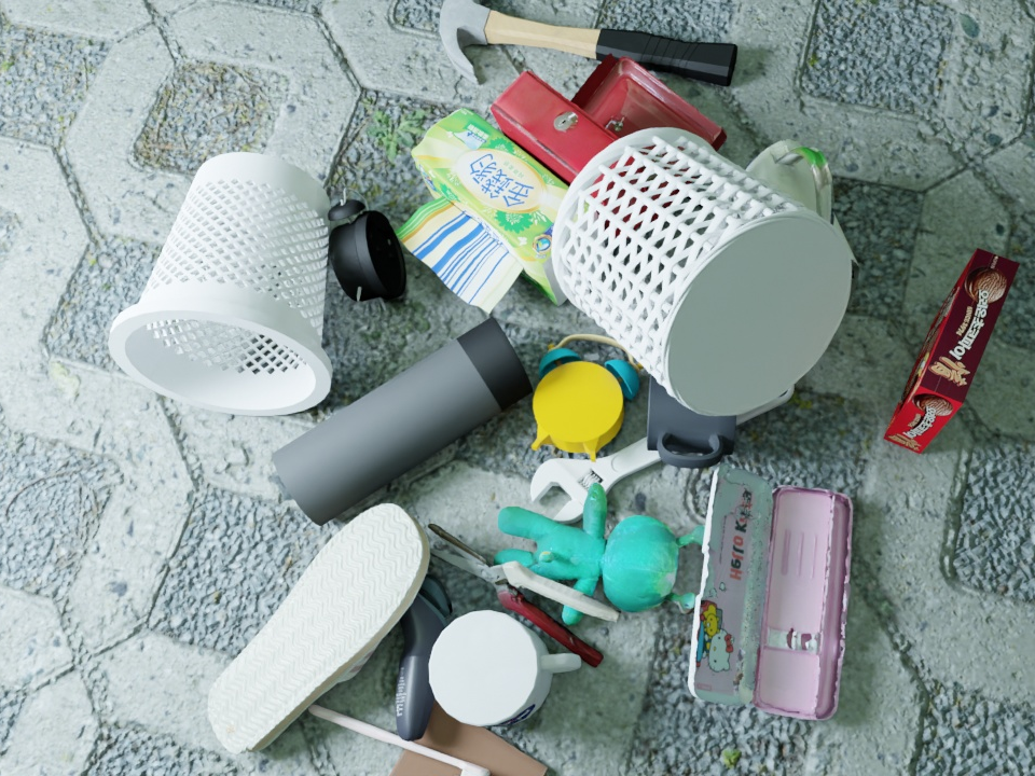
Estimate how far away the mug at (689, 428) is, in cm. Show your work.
Edge pixels: (650, 376), (731, 452)
True size parallel to the image plane ≈ 10.0 cm
Size in the image = √((731 - 650)² + (452 - 376)²) = 111 px
Focal length ≈ 990 px
Distance from the camera = focal length × true size / size in the image = 990 × 10.0 / 111 = 89.2 cm
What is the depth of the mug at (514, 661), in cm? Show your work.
Edge pixels: (428, 663), (581, 663)
True size parallel to the image plane ≈ 13.1 cm
Size in the image = 581 - 428 = 153 px
Distance from the camera = focal length × true size / size in the image = 990 × 13.1 / 153 = 84.8 cm
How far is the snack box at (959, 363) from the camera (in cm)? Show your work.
Edge pixels: (993, 254), (910, 450)
True size parallel to the image plane ≈ 18.7 cm
Size in the image = √((993 - 910)² + (450 - 254)²) = 213 px
Distance from the camera = focal length × true size / size in the image = 990 × 18.7 / 213 = 86.9 cm
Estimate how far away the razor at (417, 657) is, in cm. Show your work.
Edge pixels: (433, 576), (402, 738)
True size parallel to the image plane ≈ 14.7 cm
Size in the image = √((433 - 402)² + (738 - 576)²) = 165 px
Distance from the camera = focal length × true size / size in the image = 990 × 14.7 / 165 = 88.2 cm
